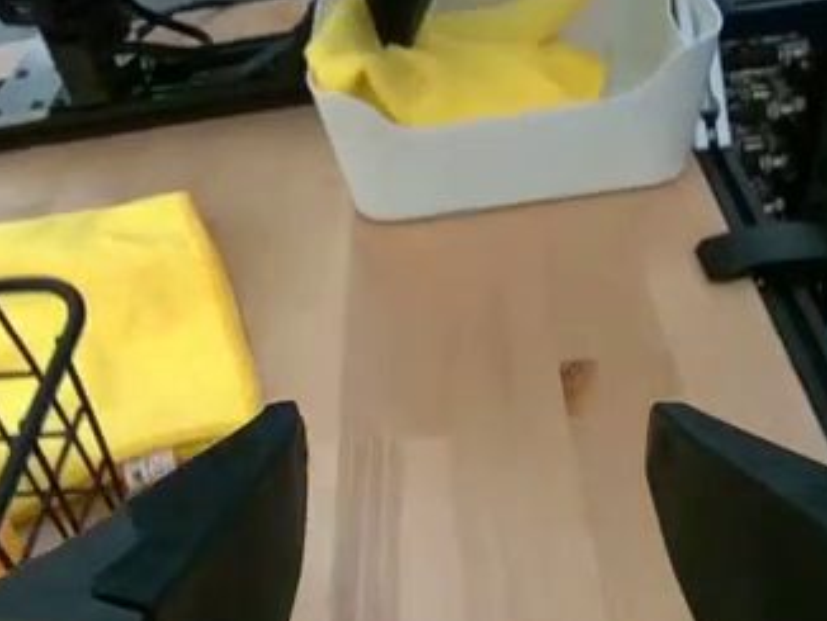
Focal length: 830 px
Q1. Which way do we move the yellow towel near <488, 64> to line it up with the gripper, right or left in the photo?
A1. left

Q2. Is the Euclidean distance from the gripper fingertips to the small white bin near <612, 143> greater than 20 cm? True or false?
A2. true

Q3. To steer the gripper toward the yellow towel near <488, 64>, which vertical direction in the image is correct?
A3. up

